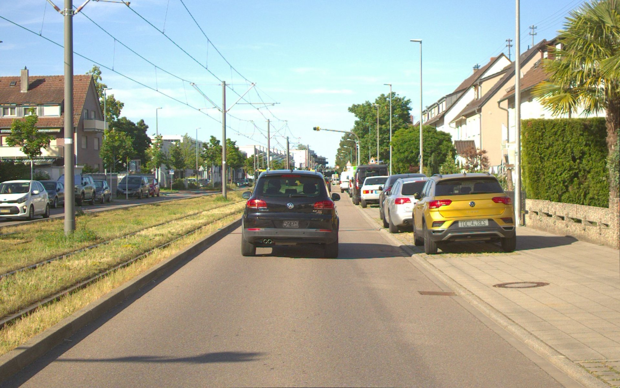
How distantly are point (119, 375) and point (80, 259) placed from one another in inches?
454

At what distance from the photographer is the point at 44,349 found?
9.05 m

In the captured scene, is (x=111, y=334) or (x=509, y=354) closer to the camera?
(x=509, y=354)

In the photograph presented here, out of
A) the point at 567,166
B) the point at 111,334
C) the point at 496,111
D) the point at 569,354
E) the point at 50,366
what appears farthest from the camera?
the point at 496,111

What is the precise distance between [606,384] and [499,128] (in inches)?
2828

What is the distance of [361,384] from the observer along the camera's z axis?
8220mm

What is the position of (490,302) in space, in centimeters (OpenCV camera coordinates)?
(225, 138, 1365)

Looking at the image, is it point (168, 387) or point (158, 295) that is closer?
point (168, 387)

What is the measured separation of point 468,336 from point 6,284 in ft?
23.0

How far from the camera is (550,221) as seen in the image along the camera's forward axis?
27.6 metres

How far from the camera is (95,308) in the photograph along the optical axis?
11667mm

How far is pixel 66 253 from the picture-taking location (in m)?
21.2

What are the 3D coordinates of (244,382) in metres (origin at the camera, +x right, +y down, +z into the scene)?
(-0.47, 1.41, 8.22)

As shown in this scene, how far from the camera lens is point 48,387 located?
7.98 meters

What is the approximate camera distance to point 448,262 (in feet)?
65.0

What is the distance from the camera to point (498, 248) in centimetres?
2273

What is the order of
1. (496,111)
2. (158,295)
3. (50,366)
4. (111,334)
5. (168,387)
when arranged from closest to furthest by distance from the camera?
(168,387), (50,366), (111,334), (158,295), (496,111)

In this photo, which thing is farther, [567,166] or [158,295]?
[567,166]

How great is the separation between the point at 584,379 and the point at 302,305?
17.1 feet

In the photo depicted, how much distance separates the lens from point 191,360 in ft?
30.2

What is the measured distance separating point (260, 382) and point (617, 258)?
12.2 m

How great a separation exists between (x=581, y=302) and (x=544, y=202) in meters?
15.4

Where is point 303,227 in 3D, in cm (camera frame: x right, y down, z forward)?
(-8, 68, 2008)
